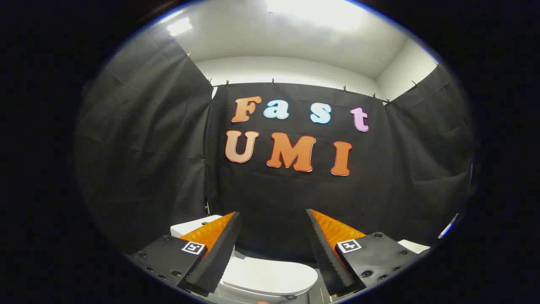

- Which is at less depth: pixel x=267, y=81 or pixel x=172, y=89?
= pixel x=172, y=89
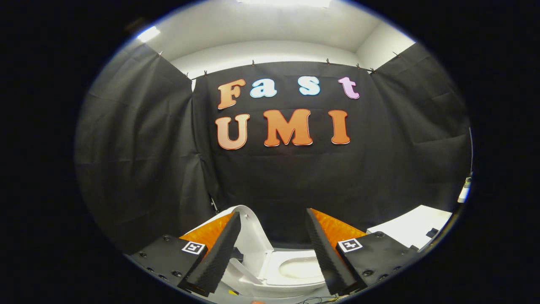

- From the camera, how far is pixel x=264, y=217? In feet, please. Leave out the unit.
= 3.6
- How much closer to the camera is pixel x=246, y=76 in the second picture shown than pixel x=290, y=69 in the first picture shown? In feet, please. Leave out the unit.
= 1.0
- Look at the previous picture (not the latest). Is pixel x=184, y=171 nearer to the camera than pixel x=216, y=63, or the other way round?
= pixel x=184, y=171
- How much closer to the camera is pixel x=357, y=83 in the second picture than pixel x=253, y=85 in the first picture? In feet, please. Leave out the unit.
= 1.1
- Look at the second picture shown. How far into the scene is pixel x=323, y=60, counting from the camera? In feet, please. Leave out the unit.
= 3.3
